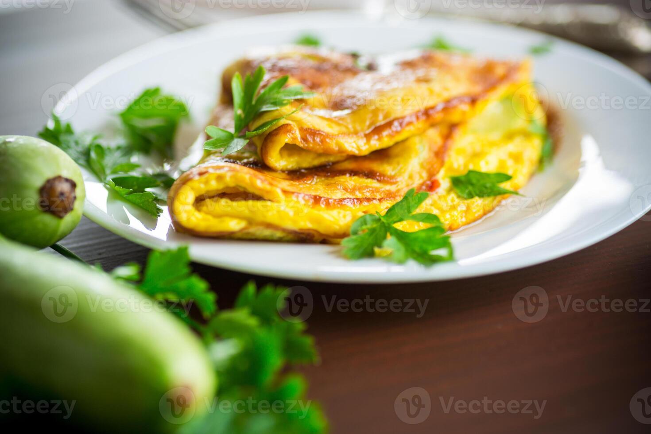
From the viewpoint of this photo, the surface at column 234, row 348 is 258 mm away.
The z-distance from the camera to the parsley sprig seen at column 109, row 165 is 365 mm.
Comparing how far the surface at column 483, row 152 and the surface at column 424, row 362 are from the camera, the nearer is the surface at column 424, row 362.
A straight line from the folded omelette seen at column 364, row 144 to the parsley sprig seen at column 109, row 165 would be 110 mm long.
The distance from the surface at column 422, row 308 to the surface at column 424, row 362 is 27 mm.
